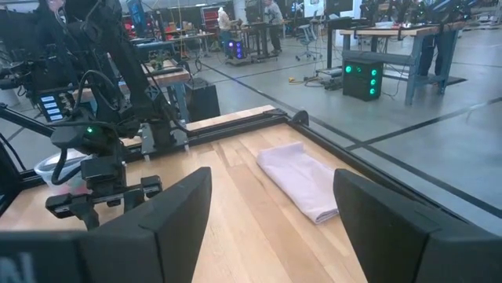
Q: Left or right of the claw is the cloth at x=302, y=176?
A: right
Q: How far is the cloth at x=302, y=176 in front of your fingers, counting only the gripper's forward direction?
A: Close to 13.9 inches.
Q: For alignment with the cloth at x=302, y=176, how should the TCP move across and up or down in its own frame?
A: Move 3.7 inches to the right and 7.5 inches down.
